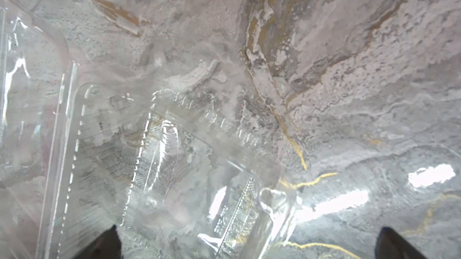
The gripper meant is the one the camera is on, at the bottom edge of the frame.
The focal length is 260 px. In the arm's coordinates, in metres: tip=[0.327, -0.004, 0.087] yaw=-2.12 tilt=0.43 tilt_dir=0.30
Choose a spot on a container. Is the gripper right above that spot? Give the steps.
Container: pixel (82, 152)
Spot straight below the gripper: (284, 157)
Error right in the picture ≈ -0.179 m
Error up in the picture ≈ -0.022 m
Picture right, in the arm's axes = (cos(yaw), sin(yaw)) = (cos(-2.12), sin(-2.12)) = (-0.522, -0.853)
Picture up, in the arm's axes = (-sin(yaw), cos(yaw)) = (0.853, -0.522)
Move = error right * picture right + error up * picture up = -0.179 * (-0.522, -0.853) + (-0.022) * (0.853, -0.522) = (0.075, 0.164) m
Goal = tip + move = (0.327, -0.004) + (0.075, 0.164) = (0.402, 0.160) m
Distance to move = sqrt(0.075^2 + 0.164^2) = 0.180 m
Lined up (within 0.02 m)? 0.180 >= 0.02, so no
